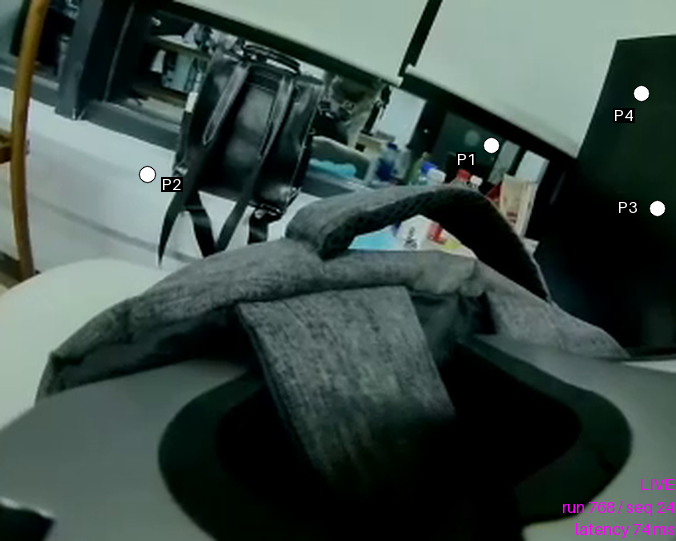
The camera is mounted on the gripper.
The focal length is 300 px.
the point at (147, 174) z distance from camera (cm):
57.1
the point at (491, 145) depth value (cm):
118.0
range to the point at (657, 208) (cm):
31.1
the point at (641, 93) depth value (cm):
30.8
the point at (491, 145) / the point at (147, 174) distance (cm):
133.0
